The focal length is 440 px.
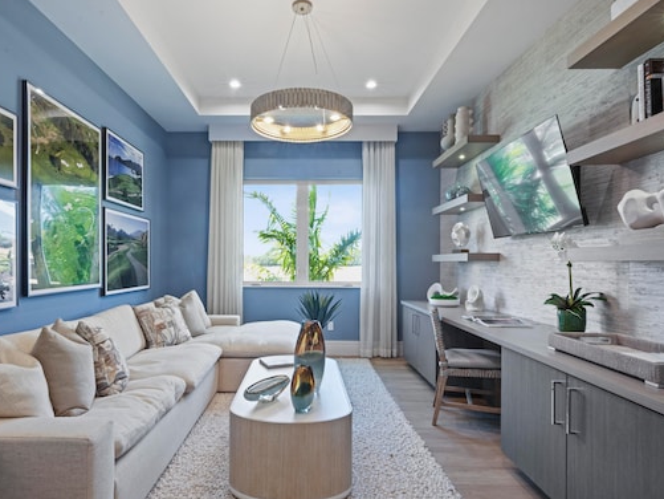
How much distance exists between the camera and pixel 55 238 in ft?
9.41

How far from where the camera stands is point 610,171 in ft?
8.72

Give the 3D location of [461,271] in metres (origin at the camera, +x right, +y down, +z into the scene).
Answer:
(1.47, 0.26, 5.10)

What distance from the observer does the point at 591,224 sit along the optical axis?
9.33ft

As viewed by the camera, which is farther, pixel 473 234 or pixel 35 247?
pixel 473 234

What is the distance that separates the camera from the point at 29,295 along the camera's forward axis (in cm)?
257

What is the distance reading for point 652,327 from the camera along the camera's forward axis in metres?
2.27

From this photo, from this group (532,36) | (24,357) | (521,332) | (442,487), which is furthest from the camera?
(532,36)

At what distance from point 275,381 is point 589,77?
8.74 feet

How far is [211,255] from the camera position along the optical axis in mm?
5388

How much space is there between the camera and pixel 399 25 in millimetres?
3539

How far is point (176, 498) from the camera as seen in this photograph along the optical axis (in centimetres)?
206

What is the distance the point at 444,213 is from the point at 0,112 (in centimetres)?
425

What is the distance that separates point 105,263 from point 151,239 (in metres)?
1.27

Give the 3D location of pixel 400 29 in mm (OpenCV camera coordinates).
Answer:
(542, -1756, 3603)

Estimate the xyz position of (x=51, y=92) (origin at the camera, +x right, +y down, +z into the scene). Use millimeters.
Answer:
(-1929, -1077, 2885)

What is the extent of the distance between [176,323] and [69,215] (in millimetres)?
1363

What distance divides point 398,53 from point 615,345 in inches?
117

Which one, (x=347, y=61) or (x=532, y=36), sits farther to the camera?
(x=347, y=61)

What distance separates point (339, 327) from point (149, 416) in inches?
143

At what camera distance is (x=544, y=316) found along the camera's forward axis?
335 centimetres

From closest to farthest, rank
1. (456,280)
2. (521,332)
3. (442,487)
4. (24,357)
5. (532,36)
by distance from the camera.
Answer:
1. (24,357)
2. (442,487)
3. (521,332)
4. (532,36)
5. (456,280)

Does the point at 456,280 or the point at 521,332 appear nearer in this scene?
the point at 521,332
